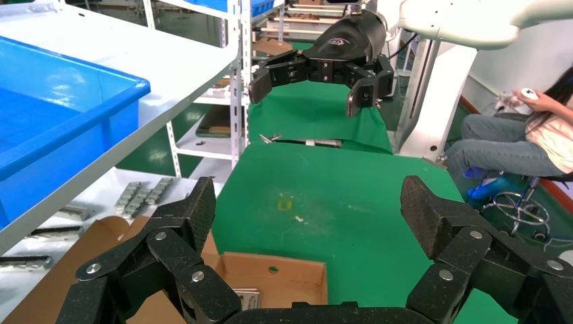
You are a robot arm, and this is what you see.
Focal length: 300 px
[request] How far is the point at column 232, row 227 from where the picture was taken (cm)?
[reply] It's about 60.8cm away.
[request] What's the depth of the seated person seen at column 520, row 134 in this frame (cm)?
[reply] I'd estimate 164.9cm.
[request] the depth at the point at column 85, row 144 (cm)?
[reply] 29.1cm.
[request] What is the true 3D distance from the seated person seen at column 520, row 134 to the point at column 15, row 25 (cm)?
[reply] approx 213.0cm
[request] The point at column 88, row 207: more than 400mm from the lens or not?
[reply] yes
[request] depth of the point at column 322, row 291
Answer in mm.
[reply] Looks like 469mm.
